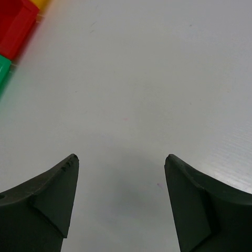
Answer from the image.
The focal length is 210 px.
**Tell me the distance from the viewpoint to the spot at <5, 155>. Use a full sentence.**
By my estimate, the spot at <5, 155> is 363 millimetres from the camera.

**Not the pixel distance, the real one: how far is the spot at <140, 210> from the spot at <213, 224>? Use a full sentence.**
The estimated distance from the spot at <213, 224> to the spot at <140, 210> is 222 millimetres.

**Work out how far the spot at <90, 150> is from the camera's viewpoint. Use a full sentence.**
The depth of the spot at <90, 150> is 318 millimetres.

